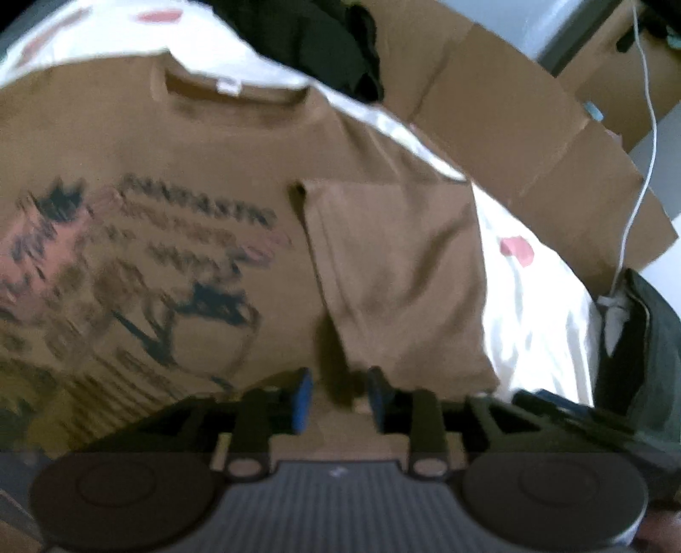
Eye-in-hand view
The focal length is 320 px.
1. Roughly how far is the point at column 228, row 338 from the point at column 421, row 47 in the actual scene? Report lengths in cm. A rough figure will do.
50 centimetres
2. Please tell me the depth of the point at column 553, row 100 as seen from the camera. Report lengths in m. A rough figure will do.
0.30 metres
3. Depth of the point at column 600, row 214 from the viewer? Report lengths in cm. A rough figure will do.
34 centimetres
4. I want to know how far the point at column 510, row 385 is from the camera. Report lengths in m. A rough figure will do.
0.22 metres
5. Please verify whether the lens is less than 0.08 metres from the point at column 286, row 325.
no
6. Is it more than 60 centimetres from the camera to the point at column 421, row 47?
no
